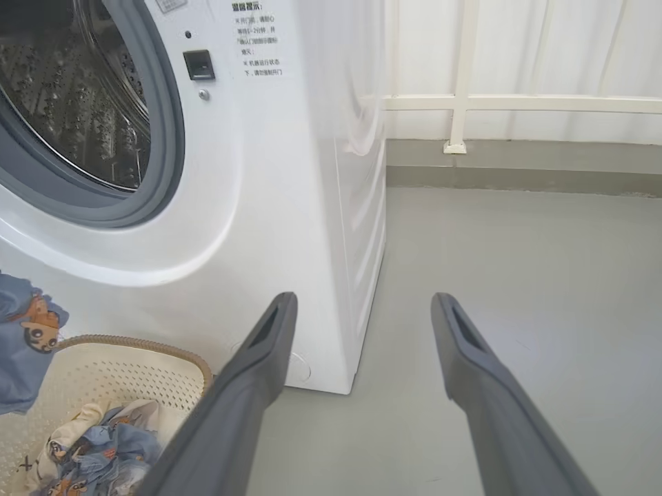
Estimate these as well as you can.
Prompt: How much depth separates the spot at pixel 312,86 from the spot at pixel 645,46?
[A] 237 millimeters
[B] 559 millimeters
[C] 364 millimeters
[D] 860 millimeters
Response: [B] 559 millimeters

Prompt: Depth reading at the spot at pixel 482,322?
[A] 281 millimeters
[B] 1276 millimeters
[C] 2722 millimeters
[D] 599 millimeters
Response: [D] 599 millimeters

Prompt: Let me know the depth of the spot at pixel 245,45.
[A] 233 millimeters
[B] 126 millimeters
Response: [A] 233 millimeters

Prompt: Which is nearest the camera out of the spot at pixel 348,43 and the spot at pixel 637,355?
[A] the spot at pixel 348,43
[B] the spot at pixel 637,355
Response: [A] the spot at pixel 348,43

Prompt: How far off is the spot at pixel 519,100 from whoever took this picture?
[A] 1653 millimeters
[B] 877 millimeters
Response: [B] 877 millimeters

